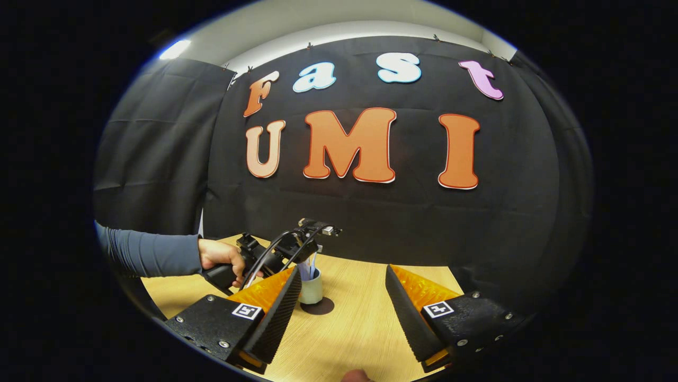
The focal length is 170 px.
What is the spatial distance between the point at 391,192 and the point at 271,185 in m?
0.53

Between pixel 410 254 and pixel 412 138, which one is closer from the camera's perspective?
pixel 412 138

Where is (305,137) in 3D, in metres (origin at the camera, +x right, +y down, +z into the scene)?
(-0.143, -0.266, 0.632)

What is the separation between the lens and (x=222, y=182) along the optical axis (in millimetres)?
862

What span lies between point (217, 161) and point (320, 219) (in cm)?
82.3

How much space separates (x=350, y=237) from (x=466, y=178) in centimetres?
50.8

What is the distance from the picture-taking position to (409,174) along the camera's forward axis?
527 millimetres

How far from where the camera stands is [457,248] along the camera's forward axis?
50.8 centimetres

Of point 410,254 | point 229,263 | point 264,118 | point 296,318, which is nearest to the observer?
point 229,263

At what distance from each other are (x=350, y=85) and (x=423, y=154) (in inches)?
16.15

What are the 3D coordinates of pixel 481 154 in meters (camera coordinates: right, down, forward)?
(0.492, -0.163, 0.416)

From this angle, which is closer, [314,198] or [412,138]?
[412,138]

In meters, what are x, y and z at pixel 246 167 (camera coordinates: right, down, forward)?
(-0.495, -0.165, 0.769)

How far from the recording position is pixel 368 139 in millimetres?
548

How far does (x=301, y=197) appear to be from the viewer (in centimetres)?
68.7

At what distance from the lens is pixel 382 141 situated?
53.4cm

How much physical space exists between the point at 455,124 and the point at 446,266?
0.61 meters

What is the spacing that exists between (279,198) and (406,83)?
2.500 ft

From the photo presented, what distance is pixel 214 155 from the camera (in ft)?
2.83

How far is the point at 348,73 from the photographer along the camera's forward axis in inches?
20.42

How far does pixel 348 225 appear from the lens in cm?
64.0

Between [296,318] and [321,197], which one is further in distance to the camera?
[321,197]

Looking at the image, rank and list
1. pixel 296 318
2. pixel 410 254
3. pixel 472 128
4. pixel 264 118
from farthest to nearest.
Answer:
pixel 264 118 > pixel 410 254 > pixel 472 128 > pixel 296 318
